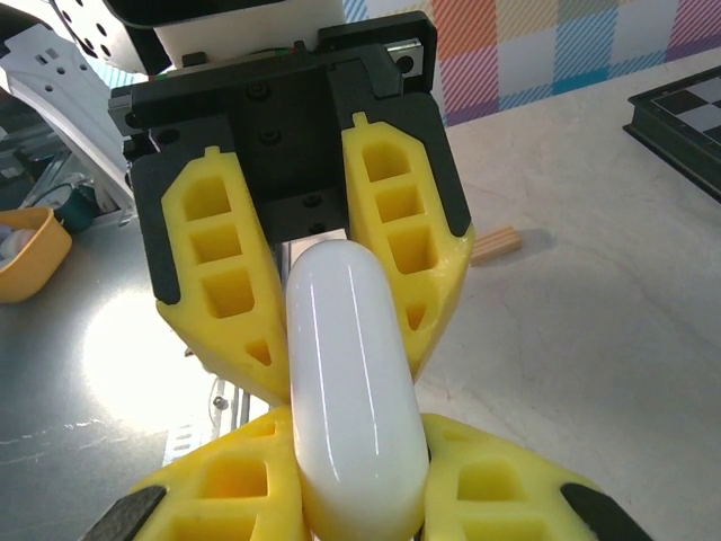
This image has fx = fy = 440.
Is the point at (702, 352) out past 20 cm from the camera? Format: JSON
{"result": true}
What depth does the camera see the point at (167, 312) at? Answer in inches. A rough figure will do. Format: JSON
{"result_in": 4}
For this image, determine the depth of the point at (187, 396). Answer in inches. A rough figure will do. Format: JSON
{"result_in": 19}
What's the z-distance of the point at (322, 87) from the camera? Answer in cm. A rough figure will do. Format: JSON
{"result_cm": 12}
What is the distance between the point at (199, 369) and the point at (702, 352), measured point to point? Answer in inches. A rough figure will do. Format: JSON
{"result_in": 19}
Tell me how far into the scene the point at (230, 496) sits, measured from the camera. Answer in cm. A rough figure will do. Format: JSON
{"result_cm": 7}
